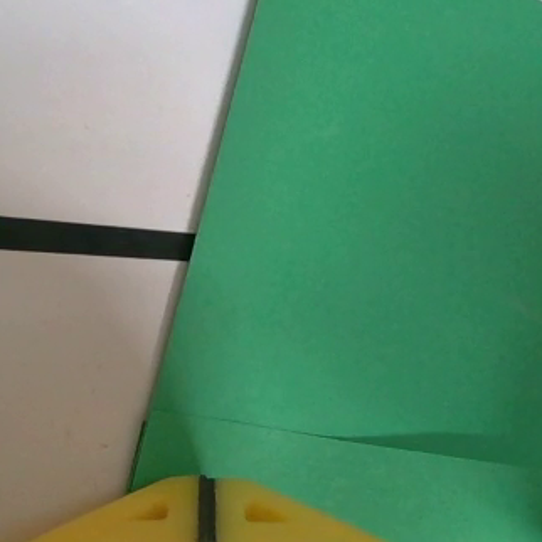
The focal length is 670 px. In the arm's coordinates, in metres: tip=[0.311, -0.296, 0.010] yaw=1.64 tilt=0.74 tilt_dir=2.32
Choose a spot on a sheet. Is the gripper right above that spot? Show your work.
Sheet: pixel (418, 281)
Going straight down, the gripper lands at: (195, 506)
Offset right in the picture ≈ 0.048 m
Offset up in the picture ≈ 0.031 m
Picture right, in the arm's axes = (cos(yaw), sin(yaw)) = (cos(1.64), sin(1.64)) = (-0.069, 0.998)
Picture up, in the arm's axes = (-sin(yaw), cos(yaw)) = (-0.998, -0.069)
Move = offset right × picture right + offset up × picture up = 0.048 × (-0.069, 0.998) + 0.031 × (-0.998, -0.069) = (-0.034, 0.046) m
New position = tip + move = (0.311, -0.296) + (-0.034, 0.046) = (0.277, -0.250) m
Distance to move = √((-0.034)² + 0.046²) = 0.057 m
Lined up (within 0.02 m)? 0.057 ≥ 0.02, so no
